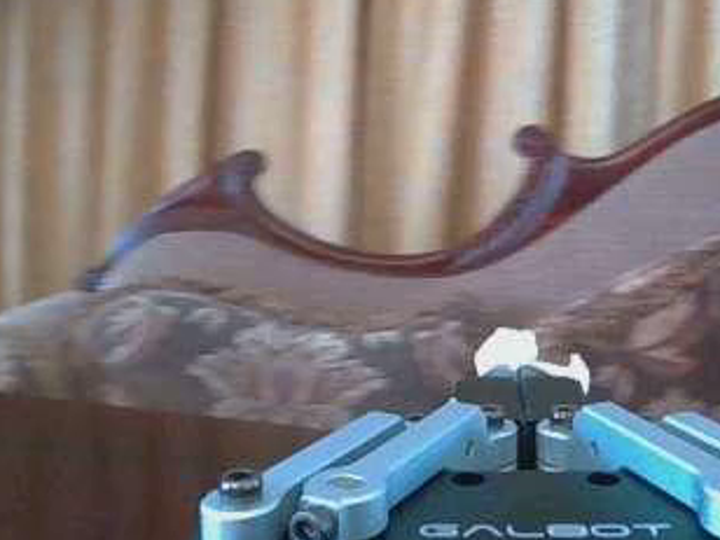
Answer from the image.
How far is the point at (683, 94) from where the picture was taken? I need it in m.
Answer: about 2.103 m
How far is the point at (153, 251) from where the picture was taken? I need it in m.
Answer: about 1.849 m
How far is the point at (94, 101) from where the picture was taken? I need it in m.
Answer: about 2.479 m
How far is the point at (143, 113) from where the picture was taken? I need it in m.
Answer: about 2.452 m
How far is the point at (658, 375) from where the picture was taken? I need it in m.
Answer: about 1.375 m
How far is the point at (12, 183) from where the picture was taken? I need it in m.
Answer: about 2.518 m
